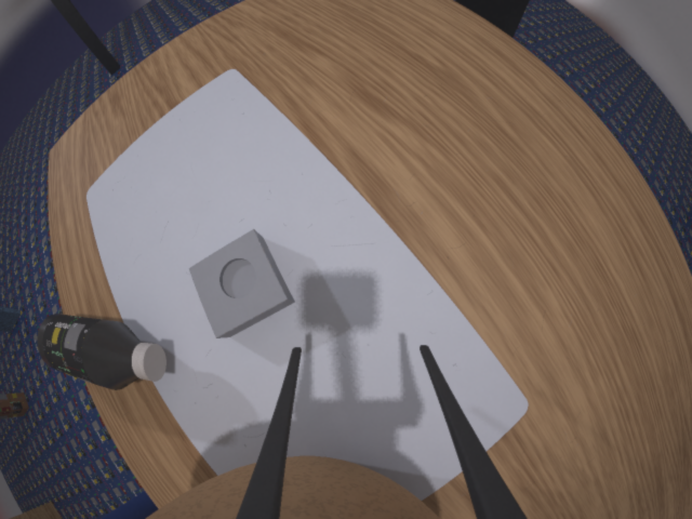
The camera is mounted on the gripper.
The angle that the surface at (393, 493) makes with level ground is 80°.
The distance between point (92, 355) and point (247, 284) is 14 cm.
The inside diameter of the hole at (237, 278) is 3 cm.
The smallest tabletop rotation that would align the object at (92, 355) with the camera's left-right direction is 2°.
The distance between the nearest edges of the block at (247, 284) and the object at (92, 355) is 5 cm.
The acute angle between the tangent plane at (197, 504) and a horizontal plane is 88°.
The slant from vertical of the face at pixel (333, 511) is 2°.
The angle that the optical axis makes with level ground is 77°.
